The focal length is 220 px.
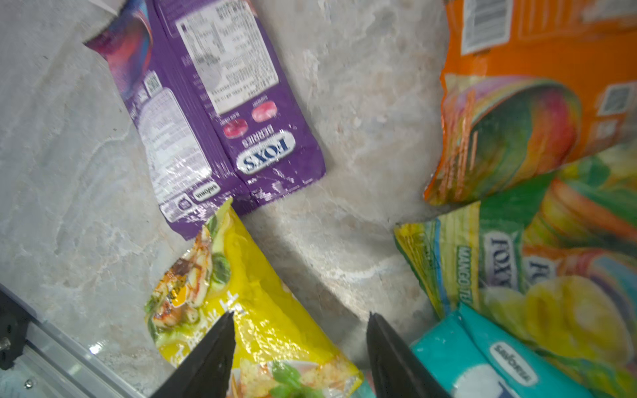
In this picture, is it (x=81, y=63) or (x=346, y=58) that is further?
(x=81, y=63)

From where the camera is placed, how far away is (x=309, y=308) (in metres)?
0.17

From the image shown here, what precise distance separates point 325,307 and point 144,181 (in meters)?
0.19

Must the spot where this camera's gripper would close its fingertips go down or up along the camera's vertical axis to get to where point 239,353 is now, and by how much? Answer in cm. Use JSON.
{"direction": "down", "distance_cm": 3.9}

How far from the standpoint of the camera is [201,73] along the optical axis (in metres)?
0.15

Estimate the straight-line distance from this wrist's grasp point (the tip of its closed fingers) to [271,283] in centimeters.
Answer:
5.4

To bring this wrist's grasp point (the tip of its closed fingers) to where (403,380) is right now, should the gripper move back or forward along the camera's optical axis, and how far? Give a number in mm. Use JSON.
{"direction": "back", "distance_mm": 26}

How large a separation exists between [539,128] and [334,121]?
0.11 metres

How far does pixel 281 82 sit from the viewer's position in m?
0.15

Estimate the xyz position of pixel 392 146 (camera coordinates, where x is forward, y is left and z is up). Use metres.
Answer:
(0.150, -0.059, 0.033)

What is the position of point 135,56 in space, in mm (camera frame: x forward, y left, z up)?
(160, 121, 96)

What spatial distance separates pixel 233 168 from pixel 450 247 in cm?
14.4

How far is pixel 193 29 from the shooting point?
0.15m

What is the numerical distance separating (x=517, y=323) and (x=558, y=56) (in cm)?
11.7

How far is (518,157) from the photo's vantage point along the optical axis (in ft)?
0.37

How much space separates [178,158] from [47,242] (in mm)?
202

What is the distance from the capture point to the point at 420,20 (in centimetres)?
14.1

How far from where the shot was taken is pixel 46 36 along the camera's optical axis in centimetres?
21.5

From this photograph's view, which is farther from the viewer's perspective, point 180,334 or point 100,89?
point 100,89

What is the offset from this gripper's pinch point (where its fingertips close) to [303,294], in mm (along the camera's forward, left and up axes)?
(76, 2, -17)

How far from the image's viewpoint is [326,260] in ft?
0.54

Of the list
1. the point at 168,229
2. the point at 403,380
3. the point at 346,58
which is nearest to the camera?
the point at 403,380

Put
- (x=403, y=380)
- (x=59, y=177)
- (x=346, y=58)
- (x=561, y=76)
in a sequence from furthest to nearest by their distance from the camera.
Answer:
(x=59, y=177) → (x=346, y=58) → (x=561, y=76) → (x=403, y=380)

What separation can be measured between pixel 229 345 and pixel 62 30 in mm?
313

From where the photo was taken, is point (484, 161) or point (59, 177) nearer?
point (484, 161)

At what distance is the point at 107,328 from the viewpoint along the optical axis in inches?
8.70

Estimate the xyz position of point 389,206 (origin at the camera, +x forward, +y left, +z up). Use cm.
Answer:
(15.3, -5.8, -0.5)
